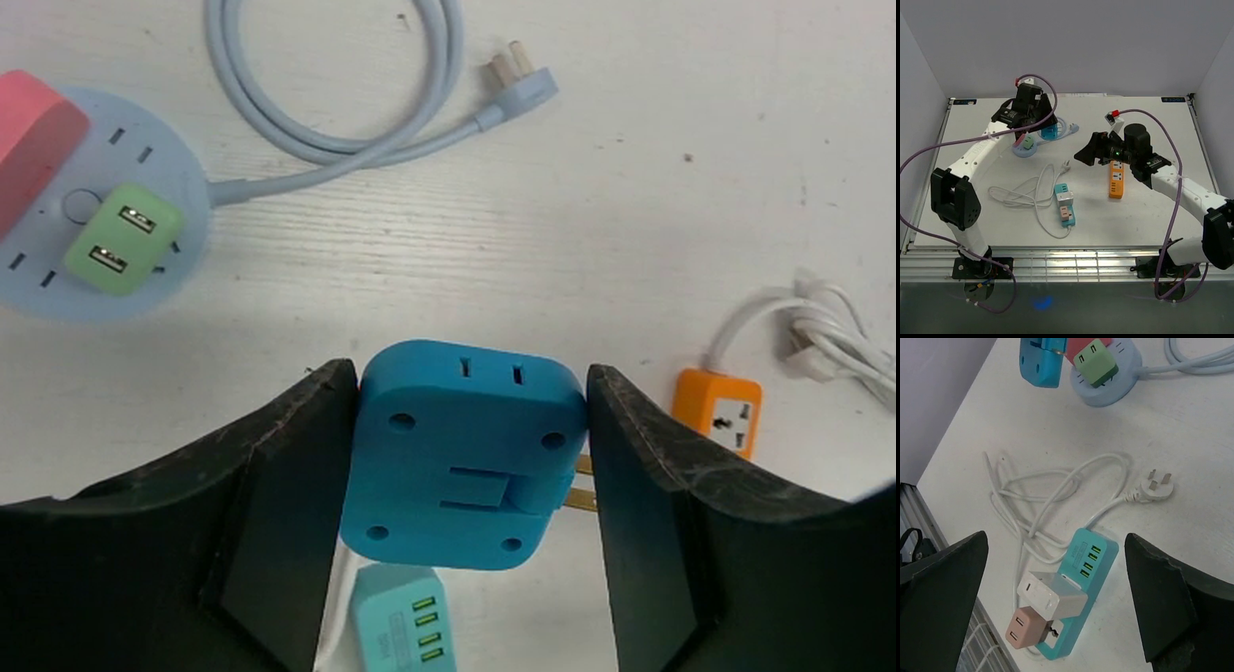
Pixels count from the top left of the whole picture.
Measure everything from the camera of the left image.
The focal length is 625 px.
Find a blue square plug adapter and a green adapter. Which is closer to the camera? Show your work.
Blue square plug adapter: pixel (461, 453), depth ≈ 14.5 cm
Green adapter: pixel (128, 237), depth ≈ 23.1 cm
Depths: 14.5 < 23.1
Closer to the camera: blue square plug adapter
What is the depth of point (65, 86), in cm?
28.0
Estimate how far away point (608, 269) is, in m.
0.403
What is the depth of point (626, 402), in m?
0.114
